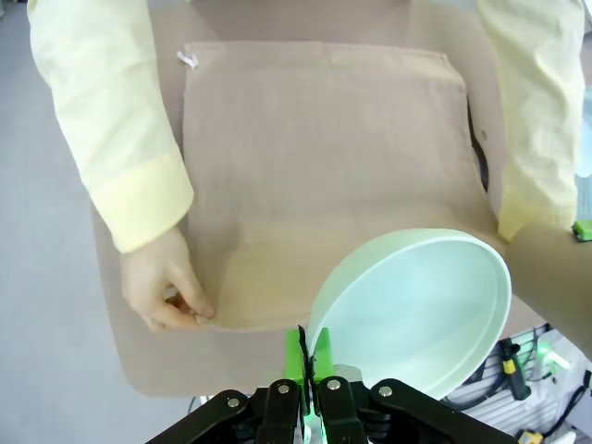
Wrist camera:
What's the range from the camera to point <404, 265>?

about 16.4 cm

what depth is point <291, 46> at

about 43.8 cm

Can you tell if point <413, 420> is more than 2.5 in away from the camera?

yes

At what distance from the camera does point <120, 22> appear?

about 22.3 cm

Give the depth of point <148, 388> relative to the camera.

about 43.9 cm

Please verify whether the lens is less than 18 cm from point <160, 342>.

no

